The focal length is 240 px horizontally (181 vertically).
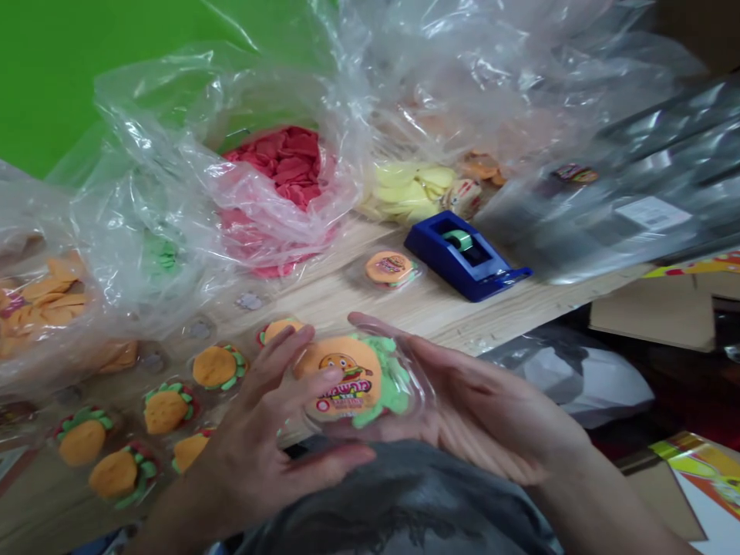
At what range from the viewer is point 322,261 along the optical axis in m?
0.380

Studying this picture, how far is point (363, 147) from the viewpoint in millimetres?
309

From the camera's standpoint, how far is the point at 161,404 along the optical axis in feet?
0.789

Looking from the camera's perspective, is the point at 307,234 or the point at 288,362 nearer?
the point at 288,362

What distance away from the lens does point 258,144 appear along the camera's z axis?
1.346 ft

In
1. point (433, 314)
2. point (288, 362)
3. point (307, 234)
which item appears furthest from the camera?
point (433, 314)

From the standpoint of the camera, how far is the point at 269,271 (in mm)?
353

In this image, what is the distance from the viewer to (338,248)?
392 mm

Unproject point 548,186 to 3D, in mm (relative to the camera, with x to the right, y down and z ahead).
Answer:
(193, -137, 333)

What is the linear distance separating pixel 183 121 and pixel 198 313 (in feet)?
1.131

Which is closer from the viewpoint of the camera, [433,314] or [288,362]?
[288,362]

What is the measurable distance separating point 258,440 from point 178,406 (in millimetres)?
238

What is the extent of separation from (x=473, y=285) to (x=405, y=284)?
0.261ft

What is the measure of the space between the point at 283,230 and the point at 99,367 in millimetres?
363

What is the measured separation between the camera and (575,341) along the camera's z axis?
84.8 centimetres

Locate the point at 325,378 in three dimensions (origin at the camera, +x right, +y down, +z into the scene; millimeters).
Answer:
(-24, 71, 127)

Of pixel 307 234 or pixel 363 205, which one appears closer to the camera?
pixel 307 234

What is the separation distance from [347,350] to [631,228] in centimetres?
32.0

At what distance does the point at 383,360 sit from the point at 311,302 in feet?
0.715

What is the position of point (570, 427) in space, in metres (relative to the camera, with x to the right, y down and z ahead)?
(0.094, 0.097, 0.148)

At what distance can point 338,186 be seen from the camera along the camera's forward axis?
30.9 centimetres

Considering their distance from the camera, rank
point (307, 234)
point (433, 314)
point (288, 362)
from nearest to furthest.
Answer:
point (288, 362) < point (307, 234) < point (433, 314)

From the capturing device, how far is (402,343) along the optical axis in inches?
6.52
